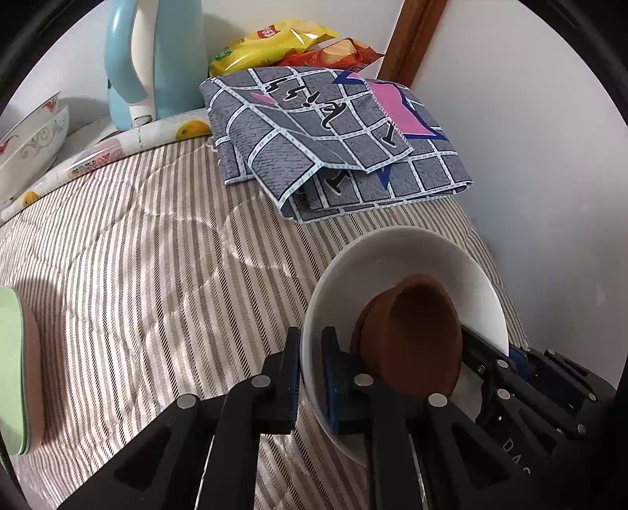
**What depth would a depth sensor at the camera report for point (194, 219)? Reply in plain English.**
As far as I can tell, point (194, 219) is 174 millimeters from the camera.

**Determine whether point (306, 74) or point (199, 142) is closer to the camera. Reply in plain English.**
In the comparison between point (306, 74) and point (199, 142), the closer to the camera is point (306, 74).

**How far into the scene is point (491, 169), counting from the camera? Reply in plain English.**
The distance from the camera to point (491, 169) is 283 millimeters.

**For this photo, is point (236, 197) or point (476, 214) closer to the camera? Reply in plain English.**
Point (236, 197) and point (476, 214) differ in depth, and the closer of them is point (236, 197).

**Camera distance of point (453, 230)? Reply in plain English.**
Point (453, 230) is at a depth of 228 millimeters.

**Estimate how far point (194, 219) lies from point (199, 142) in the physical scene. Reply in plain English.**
Measured in 3D, the distance from point (199, 142) to point (194, 219) is 112 millimeters.

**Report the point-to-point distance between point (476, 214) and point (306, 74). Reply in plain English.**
The distance from point (476, 214) to point (306, 74) is 350 millimeters.

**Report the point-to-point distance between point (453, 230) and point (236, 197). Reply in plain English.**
distance from point (453, 230) to point (236, 197) is roughly 222 millimeters

